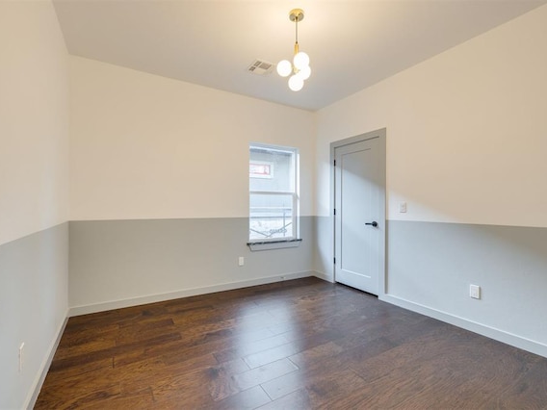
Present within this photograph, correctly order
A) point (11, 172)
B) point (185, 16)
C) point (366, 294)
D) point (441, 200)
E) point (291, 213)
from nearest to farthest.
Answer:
point (11, 172) → point (185, 16) → point (441, 200) → point (366, 294) → point (291, 213)

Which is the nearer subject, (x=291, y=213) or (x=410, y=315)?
(x=410, y=315)

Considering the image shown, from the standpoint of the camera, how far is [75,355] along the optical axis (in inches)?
83.5

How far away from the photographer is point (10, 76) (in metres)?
1.31

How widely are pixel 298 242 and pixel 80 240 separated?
295 centimetres

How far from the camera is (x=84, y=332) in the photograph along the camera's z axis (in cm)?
251

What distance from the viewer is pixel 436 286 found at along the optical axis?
2901 mm

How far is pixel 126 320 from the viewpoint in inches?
109

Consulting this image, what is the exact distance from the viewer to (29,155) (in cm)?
158

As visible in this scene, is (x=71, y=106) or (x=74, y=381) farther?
(x=71, y=106)

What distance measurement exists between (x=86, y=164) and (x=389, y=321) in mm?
3712

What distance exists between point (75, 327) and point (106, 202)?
131 cm

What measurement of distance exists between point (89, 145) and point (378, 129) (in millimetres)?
3496

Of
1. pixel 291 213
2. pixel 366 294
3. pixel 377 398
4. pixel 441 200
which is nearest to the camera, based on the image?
pixel 377 398

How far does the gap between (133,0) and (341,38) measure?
182 centimetres

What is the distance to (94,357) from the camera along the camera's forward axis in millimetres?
2103

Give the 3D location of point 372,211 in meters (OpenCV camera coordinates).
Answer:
(1.32, 0.08, 3.60)

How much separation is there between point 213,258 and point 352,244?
2.01 meters

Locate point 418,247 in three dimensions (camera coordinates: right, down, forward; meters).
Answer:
(1.66, 0.49, 3.07)

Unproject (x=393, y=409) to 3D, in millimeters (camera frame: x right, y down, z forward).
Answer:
(716, 1224, 1601)

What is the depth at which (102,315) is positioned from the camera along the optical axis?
114 inches

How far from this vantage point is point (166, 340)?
7.83ft

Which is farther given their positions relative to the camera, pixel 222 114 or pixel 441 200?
pixel 222 114
